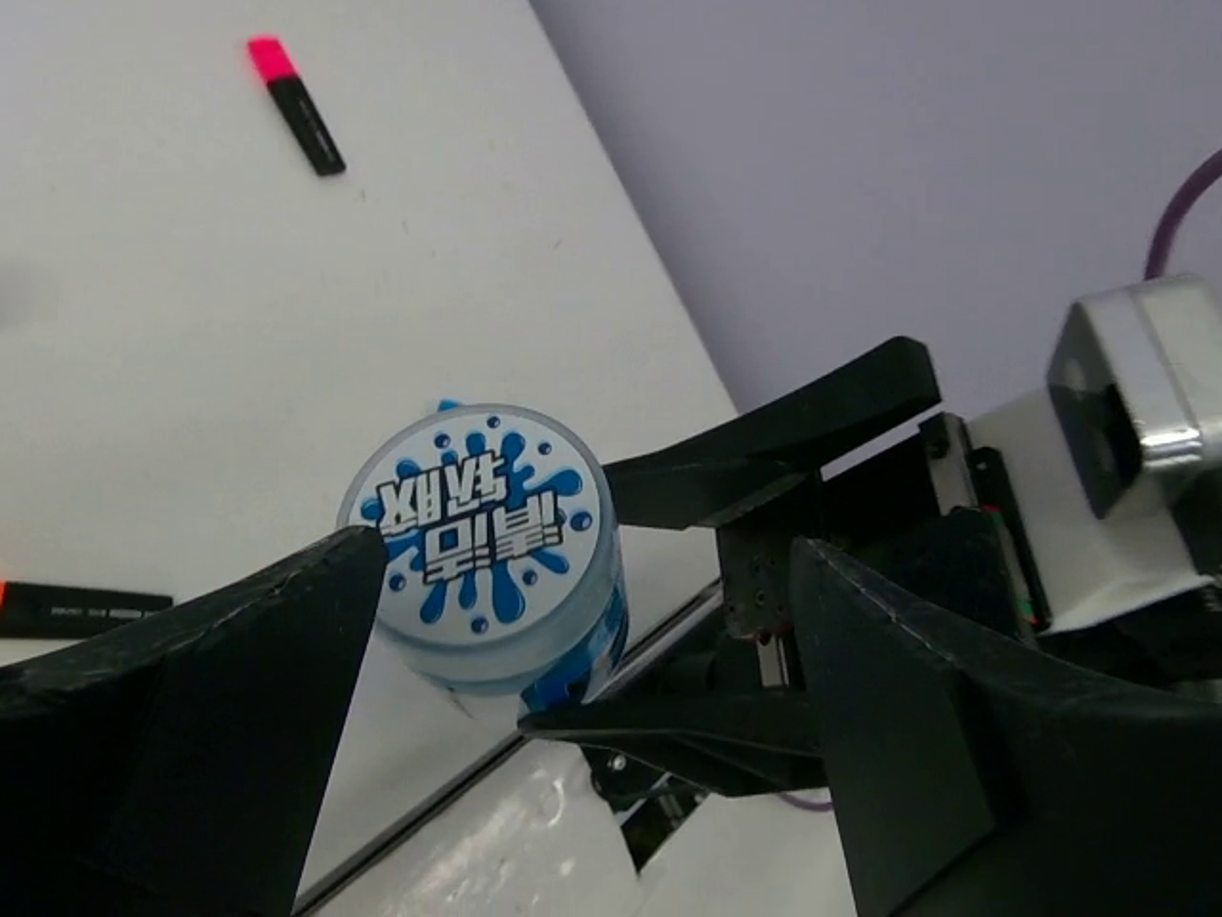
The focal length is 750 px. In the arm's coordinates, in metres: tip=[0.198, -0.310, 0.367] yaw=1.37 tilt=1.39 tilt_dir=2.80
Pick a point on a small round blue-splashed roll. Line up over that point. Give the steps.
Small round blue-splashed roll: at (485, 497)
Where the gripper would land: (533, 569)
Error right in the image ≈ -0.008 m
Error up in the image ≈ 0.019 m
Image right, in the arm's axes = (cos(yaw), sin(yaw)) = (cos(1.37), sin(1.37)) = (0.199, 0.980)
Image up, in the arm's axes = (-sin(yaw), cos(yaw)) = (-0.980, 0.199)
Move = error right · image right + error up · image up = -0.008 · (0.199, 0.980) + 0.019 · (-0.980, 0.199) = (-0.020, -0.004) m
Goal = tip + move = (0.198, -0.310) + (-0.020, -0.004) = (0.178, -0.314) m
Distance to move = √((-0.020)² + (-0.004)²) = 0.02040 m
Lined up already (within 0.02 m)? 0.02040 ≥ 0.02, so no
